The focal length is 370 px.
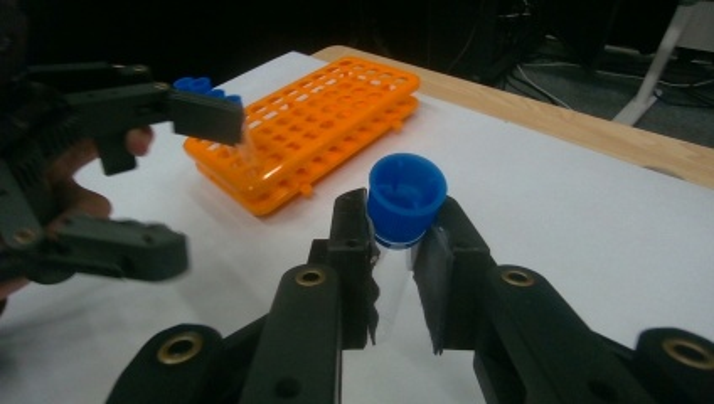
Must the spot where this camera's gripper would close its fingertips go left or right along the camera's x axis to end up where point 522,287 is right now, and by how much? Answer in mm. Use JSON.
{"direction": "right", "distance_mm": 22}

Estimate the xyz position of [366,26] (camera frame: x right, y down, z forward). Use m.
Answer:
(0.043, -0.754, 1.571)

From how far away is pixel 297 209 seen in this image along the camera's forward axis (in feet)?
1.134

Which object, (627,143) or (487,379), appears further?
(627,143)

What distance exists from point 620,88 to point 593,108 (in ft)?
0.712

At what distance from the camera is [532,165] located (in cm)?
35.3

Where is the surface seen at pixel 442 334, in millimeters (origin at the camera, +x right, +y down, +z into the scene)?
(19, 30, 83)

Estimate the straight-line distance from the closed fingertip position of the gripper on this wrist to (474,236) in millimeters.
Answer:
37

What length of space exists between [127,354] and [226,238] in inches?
4.48

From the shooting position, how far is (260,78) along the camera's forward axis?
0.566 m

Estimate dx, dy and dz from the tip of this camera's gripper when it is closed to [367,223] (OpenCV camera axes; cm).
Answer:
(-0.6, -0.1, -2.6)

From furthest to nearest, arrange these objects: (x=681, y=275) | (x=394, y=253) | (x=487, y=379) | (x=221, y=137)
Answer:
1. (x=681, y=275)
2. (x=221, y=137)
3. (x=394, y=253)
4. (x=487, y=379)

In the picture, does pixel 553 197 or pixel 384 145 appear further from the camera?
pixel 384 145

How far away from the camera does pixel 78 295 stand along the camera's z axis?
30.1 cm

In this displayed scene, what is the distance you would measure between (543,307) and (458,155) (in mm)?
331

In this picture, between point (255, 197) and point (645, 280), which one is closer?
point (645, 280)

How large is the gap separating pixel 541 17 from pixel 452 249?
212.4cm

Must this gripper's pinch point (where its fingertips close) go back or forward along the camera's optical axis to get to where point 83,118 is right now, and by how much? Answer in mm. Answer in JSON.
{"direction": "forward", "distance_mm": 56}

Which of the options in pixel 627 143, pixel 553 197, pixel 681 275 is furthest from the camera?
pixel 627 143

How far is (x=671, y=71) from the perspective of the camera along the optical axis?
62.41 inches

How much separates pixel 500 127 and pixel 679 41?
137.4 centimetres

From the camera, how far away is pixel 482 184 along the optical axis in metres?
0.343

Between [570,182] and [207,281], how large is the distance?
327mm

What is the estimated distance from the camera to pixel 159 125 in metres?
0.497

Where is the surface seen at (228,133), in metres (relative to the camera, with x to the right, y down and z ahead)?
(-0.072, -0.038, 0.206)

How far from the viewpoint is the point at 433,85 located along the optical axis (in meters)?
0.529

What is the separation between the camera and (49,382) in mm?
250
